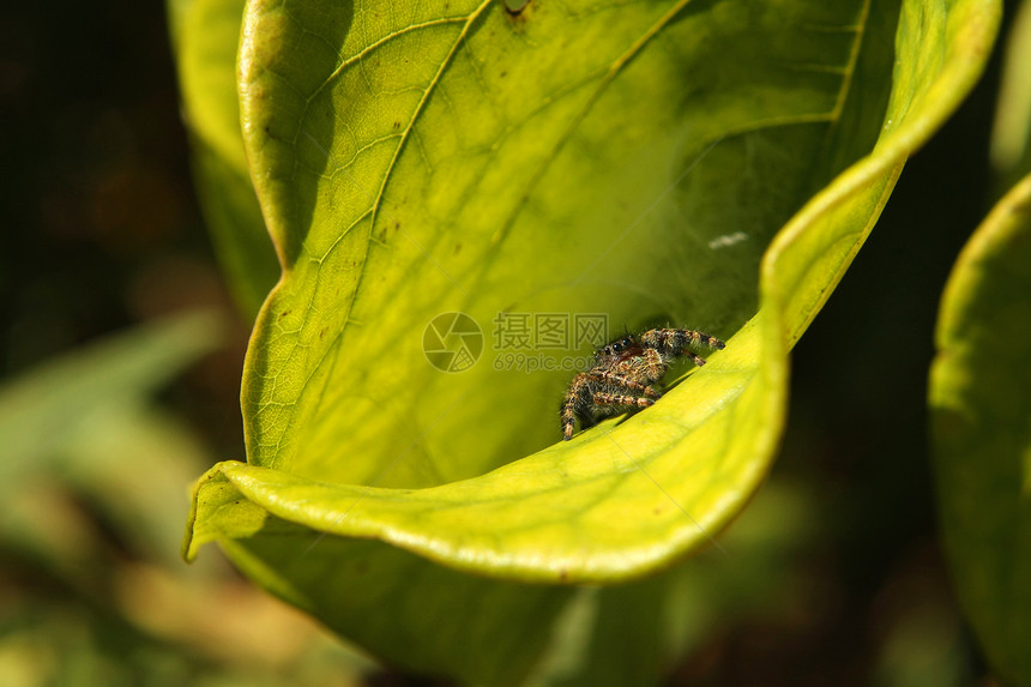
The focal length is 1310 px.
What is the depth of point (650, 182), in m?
0.100
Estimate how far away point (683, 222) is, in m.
0.101
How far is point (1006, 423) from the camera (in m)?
0.078
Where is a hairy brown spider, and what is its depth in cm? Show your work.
Location: (627, 374)
Edges: (562, 416), (701, 332)
Apparent span = √((701 - 562)² + (416 - 332)²) = 162 px
Physical span ≈ 1.3 cm
Distance from the camera = focal length × physical span / apparent span = 1310 × 1.3 / 162 = 10.5 cm
